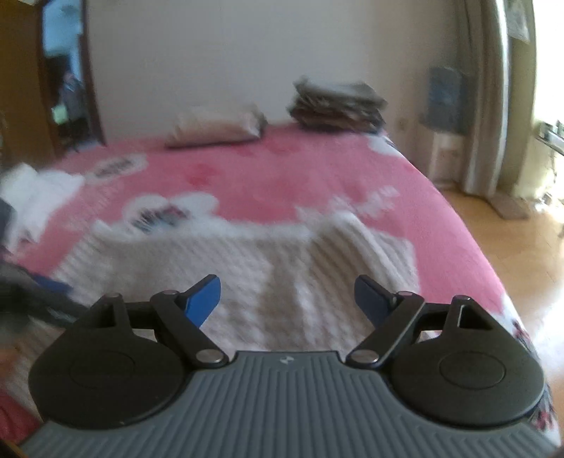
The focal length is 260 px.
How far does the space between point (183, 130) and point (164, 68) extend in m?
1.21

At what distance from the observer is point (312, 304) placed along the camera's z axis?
176mm

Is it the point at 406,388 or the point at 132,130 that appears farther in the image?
the point at 132,130

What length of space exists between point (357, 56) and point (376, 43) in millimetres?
146

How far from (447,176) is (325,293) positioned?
1.47 meters

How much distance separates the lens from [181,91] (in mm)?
1502

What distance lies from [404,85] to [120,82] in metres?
1.98

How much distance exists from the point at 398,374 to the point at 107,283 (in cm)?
25.5

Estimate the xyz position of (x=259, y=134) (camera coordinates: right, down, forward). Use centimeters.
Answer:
(-7.2, -24.0, 69.3)

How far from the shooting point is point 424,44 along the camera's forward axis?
3.713ft

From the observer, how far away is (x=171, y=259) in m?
0.21

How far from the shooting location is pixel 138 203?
424mm

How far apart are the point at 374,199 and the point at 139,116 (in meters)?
1.90

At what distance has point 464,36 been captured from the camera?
971 mm

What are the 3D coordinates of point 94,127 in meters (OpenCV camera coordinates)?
(-1.644, -0.814, 1.716)

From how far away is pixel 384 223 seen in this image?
316 mm

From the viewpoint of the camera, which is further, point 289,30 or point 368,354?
point 289,30

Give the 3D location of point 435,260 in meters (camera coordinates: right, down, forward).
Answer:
(0.166, 0.044, 0.255)

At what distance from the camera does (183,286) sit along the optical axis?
7.43 inches

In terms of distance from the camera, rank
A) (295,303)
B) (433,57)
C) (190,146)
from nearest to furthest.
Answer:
(295,303)
(190,146)
(433,57)

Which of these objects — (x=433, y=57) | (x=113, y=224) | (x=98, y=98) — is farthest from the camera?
(x=98, y=98)

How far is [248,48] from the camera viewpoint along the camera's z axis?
1.32 metres

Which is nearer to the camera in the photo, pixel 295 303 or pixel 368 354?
pixel 368 354
